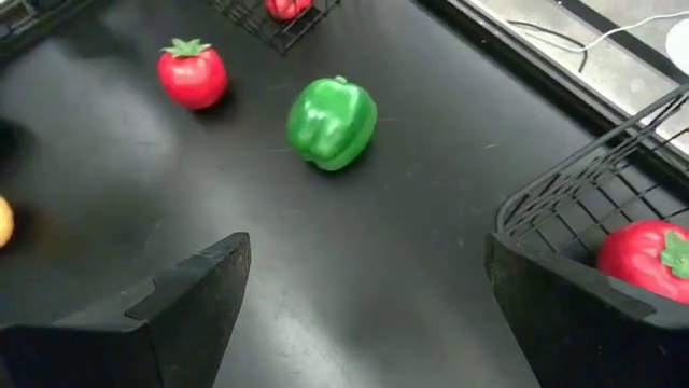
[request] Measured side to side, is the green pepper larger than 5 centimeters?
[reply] yes
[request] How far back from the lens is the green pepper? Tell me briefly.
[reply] From the lens, the green pepper is about 32.0 centimeters away.
